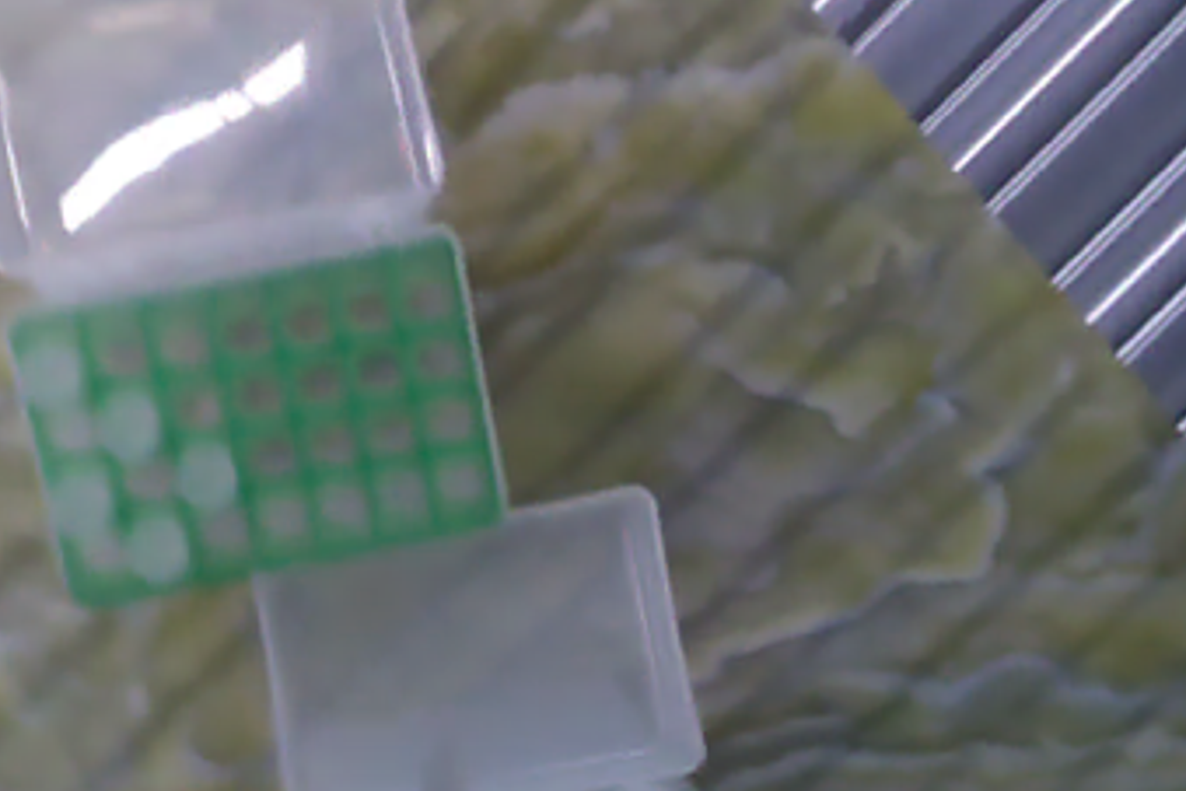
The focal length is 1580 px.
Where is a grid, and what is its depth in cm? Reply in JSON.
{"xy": [257, 407], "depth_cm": 43.1}
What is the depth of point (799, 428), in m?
0.593
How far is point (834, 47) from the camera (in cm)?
56.8
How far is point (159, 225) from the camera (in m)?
0.550
